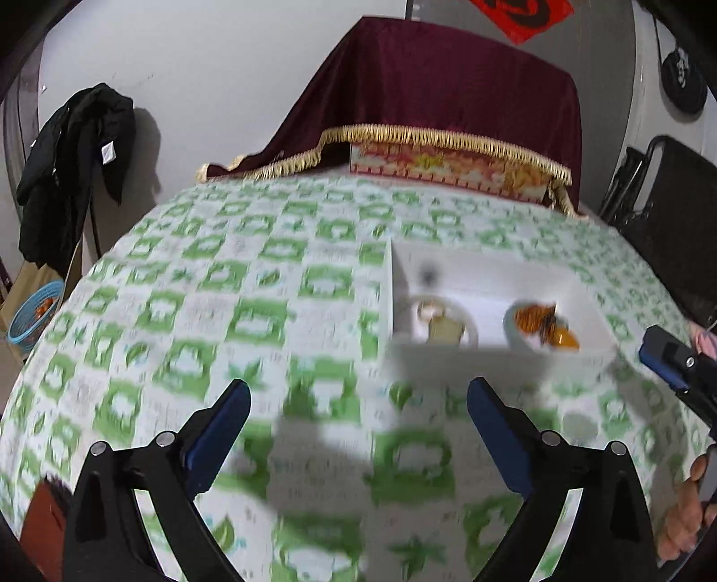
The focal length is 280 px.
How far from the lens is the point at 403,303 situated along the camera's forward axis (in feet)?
0.704

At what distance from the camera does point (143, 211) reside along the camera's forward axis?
73.3 centimetres

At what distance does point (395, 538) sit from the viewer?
9.8 centimetres

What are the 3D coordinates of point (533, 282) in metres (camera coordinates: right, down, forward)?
(0.155, -0.020, 0.212)

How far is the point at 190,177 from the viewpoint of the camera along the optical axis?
67.5cm

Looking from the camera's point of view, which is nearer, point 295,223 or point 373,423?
point 373,423

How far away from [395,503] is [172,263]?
28.0cm

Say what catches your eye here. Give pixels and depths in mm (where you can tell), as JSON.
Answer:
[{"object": "green-and-white tablecloth", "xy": [251, 313], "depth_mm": 194}, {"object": "black jacket", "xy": [67, 169]}, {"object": "white box", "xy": [492, 269], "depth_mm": 208}, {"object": "black chair", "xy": [667, 216]}, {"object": "maroon gold-fringed cloth", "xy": [447, 94], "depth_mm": 341}, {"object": "blue basket", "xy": [32, 317]}]

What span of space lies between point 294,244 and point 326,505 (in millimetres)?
229

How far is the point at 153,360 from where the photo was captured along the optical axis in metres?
0.152

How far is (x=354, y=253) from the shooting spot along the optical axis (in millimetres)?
261

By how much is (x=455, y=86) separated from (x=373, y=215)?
29.0 cm

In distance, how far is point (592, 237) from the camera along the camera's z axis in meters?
0.389

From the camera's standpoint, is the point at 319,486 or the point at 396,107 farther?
the point at 396,107

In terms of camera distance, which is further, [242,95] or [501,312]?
[242,95]

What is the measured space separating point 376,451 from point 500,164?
1.677 ft

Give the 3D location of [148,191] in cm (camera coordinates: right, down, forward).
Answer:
(-73.3, -39.4, 68.6)

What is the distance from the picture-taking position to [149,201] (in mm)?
712
